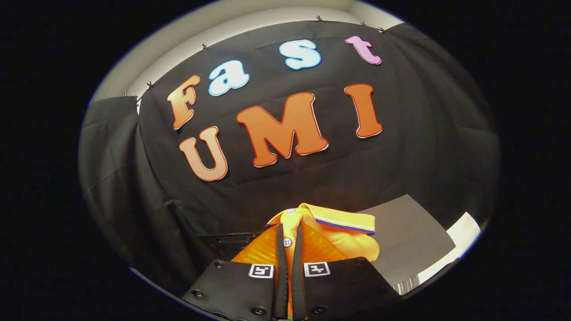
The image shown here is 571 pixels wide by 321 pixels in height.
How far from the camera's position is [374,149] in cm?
66.3

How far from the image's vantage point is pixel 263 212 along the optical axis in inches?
31.03

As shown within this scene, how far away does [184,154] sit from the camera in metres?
0.703

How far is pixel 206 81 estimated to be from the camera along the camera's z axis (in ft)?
1.920

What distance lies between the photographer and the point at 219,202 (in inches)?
30.99

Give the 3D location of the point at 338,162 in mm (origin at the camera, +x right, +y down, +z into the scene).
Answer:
(246, 1, 691)

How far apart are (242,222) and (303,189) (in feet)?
1.564

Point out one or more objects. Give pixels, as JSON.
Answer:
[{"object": "grey panel", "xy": [410, 240]}, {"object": "white button", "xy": [287, 242]}, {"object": "black cloth wall", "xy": [156, 196]}, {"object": "orange polo shirt", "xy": [343, 243]}]

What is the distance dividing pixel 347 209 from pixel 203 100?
109.8 centimetres

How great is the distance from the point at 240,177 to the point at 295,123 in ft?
1.384

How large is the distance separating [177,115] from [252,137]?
56.3 cm

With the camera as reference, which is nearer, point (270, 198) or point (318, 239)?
point (318, 239)

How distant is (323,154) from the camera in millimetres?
681

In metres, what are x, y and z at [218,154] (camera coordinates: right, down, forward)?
(-0.374, -0.054, 0.694)

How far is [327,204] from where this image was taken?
0.759 metres

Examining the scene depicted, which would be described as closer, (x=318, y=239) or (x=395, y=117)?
(x=318, y=239)

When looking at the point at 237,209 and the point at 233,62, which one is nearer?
the point at 233,62

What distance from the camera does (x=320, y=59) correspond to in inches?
21.36
